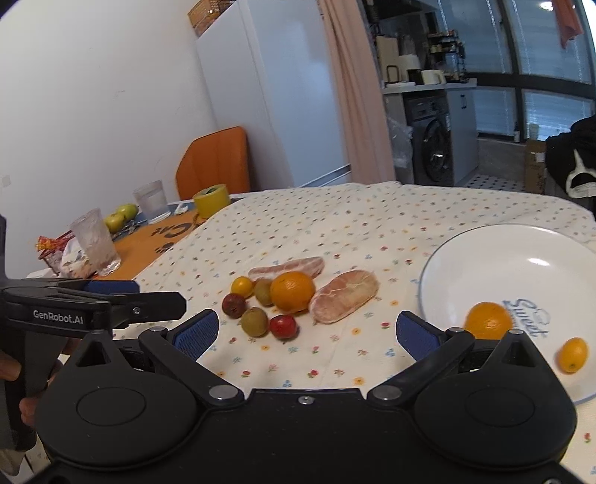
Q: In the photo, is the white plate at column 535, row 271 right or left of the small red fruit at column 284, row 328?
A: Right
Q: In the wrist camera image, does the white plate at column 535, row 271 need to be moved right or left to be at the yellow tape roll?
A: Left
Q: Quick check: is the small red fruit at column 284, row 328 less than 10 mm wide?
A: No
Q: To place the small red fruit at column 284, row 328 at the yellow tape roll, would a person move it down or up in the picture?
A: Up
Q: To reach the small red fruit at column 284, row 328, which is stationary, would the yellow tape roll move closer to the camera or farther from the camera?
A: Closer
